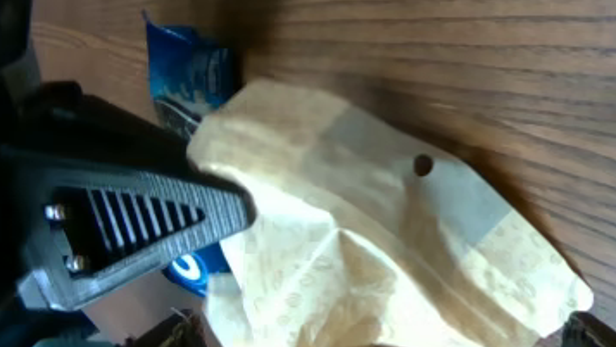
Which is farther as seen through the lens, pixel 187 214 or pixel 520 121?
pixel 187 214

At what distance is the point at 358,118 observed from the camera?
0.714ft

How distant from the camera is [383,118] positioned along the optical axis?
23.3 cm

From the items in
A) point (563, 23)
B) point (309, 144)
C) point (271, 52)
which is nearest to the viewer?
point (563, 23)

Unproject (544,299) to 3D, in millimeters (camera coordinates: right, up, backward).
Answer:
(84, -45, -193)

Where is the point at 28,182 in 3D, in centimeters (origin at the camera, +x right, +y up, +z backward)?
(-9.1, -0.2, -19.6)

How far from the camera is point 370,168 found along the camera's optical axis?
0.204 metres

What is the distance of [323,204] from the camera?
0.623 feet

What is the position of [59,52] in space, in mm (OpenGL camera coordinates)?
(-228, 113, -544)

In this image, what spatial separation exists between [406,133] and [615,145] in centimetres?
8.5

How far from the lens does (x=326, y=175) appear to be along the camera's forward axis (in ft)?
0.646

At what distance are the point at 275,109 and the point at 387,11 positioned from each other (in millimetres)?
58

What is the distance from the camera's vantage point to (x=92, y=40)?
468 millimetres

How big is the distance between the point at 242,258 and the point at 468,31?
11.6 cm

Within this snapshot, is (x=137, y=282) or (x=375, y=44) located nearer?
(x=375, y=44)

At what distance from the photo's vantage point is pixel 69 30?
0.500 m

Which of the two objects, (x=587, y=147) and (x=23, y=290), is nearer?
(x=587, y=147)

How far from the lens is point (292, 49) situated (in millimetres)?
266

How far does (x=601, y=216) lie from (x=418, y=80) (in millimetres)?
82

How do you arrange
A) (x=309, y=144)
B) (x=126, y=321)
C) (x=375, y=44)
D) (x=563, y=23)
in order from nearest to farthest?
(x=563, y=23) < (x=309, y=144) < (x=375, y=44) < (x=126, y=321)

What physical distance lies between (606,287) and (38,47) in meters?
0.571

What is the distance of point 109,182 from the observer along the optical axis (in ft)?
0.641

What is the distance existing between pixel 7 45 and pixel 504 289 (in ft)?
0.635
